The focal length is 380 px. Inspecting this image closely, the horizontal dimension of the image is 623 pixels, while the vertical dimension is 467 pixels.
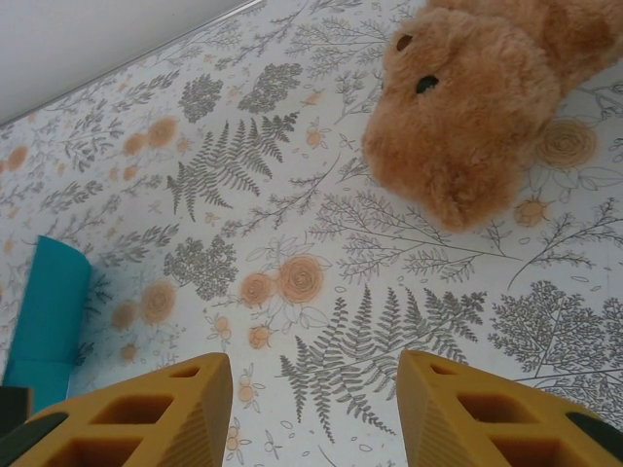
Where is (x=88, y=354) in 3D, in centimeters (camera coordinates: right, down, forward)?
(-22.0, 11.9, 37.3)

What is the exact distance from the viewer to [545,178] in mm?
264

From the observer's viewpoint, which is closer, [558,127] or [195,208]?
[558,127]

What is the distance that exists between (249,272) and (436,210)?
171 mm

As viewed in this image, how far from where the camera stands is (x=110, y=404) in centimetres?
6.8

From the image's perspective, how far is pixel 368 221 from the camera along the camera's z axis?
12.01 inches

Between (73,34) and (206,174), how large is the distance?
1.026 ft

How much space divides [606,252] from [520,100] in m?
0.114

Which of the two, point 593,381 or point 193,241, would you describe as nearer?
point 593,381

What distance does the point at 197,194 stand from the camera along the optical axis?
1.259ft

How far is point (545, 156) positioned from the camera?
269 mm

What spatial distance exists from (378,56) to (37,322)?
1.246 feet

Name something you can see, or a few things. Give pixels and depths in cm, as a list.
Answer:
- paper [49, 302]: 33.8 cm

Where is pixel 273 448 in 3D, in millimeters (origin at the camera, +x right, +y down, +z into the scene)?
(-29, 157, 278)

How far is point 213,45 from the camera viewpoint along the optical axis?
447mm

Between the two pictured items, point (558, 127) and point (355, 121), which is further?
point (355, 121)

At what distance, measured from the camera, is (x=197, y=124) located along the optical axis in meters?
0.415

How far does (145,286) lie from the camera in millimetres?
372
